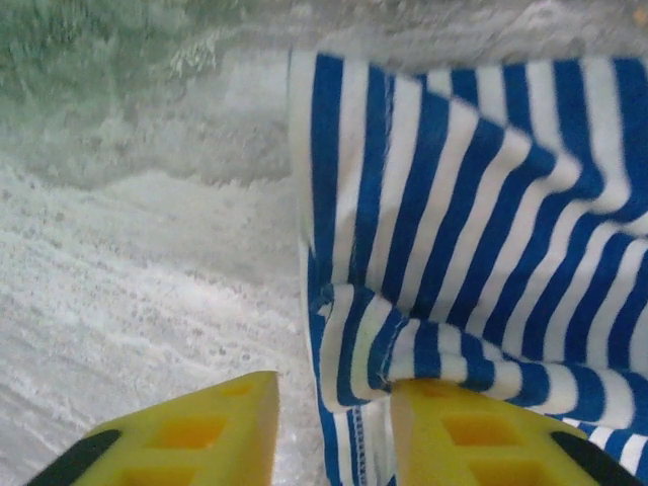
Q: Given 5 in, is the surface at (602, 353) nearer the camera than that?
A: yep
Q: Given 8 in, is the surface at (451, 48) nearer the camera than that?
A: yep
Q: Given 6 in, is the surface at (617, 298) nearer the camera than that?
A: yep
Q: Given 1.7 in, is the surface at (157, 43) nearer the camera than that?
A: nope
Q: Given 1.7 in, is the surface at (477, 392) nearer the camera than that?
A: nope
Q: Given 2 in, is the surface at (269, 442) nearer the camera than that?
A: nope
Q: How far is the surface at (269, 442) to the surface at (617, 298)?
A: About 3.2 in.
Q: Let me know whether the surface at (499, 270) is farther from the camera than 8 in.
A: nope
